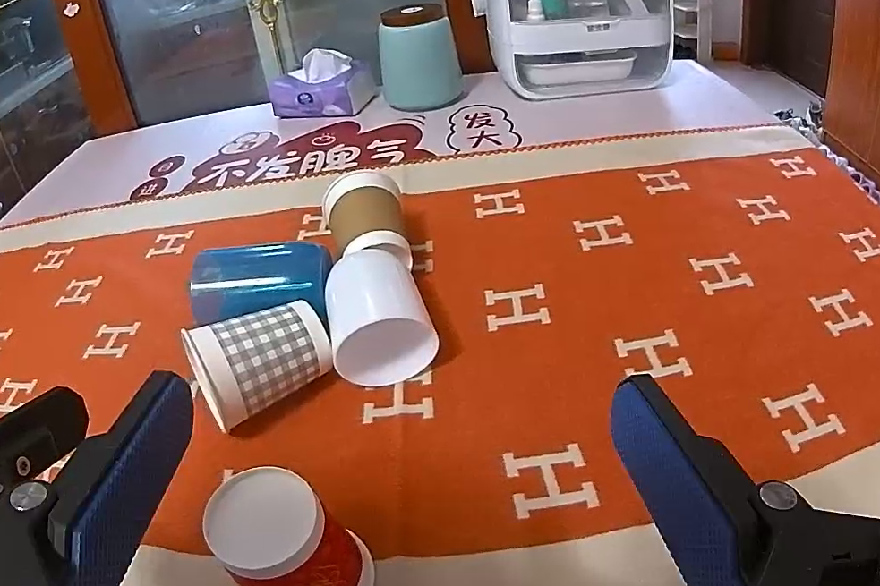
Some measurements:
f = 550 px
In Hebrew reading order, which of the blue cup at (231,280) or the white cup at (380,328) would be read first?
the white cup
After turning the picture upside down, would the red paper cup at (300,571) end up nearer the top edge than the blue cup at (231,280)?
yes
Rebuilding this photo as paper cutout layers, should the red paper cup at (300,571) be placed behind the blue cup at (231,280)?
no
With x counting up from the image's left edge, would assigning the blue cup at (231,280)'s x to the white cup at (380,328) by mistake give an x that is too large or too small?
too small
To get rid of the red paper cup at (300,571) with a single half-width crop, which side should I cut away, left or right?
left
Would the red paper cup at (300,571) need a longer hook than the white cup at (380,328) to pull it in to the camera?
no
